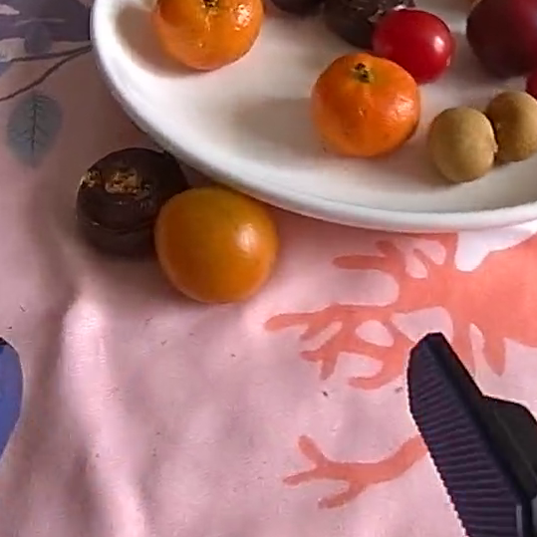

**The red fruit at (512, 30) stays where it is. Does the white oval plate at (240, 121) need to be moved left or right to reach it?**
right

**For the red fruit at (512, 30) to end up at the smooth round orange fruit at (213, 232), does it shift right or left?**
left

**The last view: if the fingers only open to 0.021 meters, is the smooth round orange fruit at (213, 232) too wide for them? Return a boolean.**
true

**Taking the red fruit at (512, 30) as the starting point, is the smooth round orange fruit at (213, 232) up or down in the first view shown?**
down

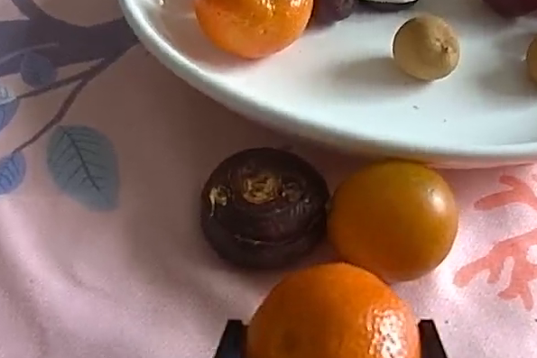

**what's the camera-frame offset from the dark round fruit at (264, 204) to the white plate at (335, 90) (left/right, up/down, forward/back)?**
right 0.021 meters; up 0.042 meters; forward 0.047 meters

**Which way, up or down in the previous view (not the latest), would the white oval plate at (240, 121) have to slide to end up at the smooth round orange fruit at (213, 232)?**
down

